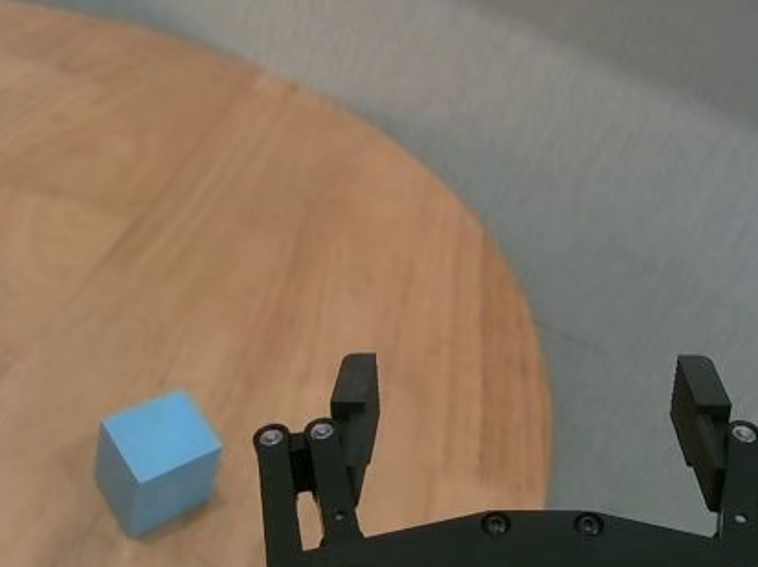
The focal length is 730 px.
1. Estimate depth: the blue block at 158,450. Report lengths in cm.
24.3 centimeters
2. Planning a pinch grasp on the blue block at 158,450: how wide is it (cm)?
4.3 centimeters
